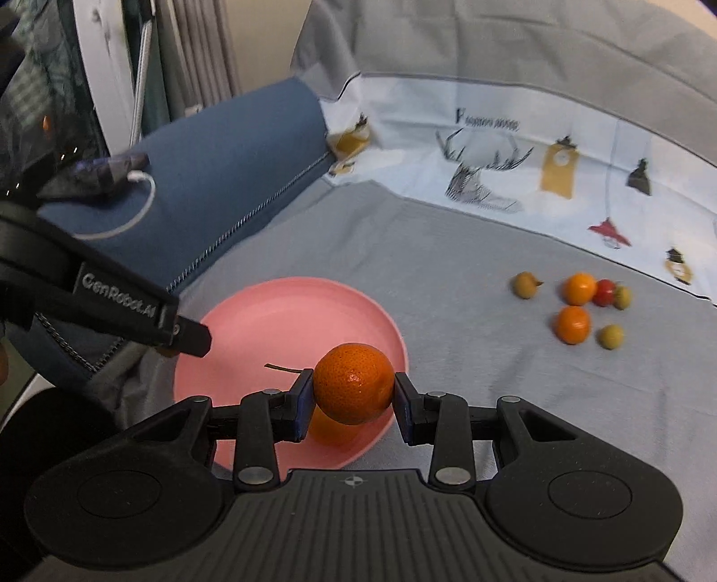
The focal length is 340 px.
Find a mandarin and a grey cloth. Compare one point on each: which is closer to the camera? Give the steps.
Mandarin: pixel (354, 376), depth ~ 12.3 cm
Grey cloth: pixel (439, 269), depth ~ 37.3 cm
Compare the depths: 12.3 < 37.3
Answer: mandarin
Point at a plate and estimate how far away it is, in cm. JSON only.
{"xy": [282, 322], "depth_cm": 31.8}
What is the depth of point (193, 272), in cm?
34.8
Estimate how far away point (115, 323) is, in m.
0.078
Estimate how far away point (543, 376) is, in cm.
26.4
